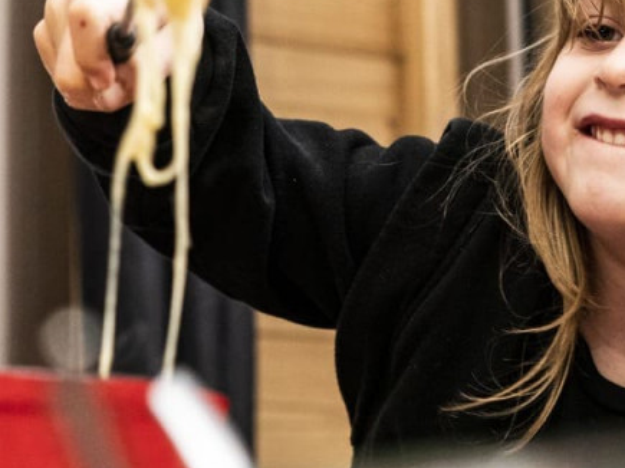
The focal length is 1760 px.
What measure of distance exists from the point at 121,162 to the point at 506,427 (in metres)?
0.57

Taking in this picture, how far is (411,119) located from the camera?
9.11 feet

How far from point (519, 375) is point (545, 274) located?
0.27 ft

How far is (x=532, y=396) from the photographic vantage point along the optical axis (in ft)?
3.53

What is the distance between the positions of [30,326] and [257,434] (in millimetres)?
358

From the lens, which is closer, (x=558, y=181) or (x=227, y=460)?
(x=227, y=460)

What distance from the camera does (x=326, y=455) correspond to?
8.72ft

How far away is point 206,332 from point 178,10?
1.72 m

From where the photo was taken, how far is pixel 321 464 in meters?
2.67

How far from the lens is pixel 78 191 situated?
2381 mm

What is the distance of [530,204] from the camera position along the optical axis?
1168 mm

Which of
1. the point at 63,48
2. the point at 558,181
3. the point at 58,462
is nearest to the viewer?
the point at 58,462

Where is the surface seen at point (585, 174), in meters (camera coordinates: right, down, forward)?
(0.16, -0.04, 1.05)

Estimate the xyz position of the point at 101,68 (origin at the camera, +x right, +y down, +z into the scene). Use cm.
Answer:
(-10, -8, 83)

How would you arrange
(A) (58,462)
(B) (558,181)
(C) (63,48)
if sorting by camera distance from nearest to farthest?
1. (A) (58,462)
2. (C) (63,48)
3. (B) (558,181)

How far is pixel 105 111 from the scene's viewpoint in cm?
91

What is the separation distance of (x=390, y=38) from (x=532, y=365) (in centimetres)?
174

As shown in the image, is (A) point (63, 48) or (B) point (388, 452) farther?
(B) point (388, 452)

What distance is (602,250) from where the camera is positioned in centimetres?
115

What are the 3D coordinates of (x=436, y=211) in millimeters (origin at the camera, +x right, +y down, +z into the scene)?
(85, -15, 1205)

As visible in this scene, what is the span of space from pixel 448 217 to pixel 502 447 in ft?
0.65

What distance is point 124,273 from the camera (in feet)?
7.62
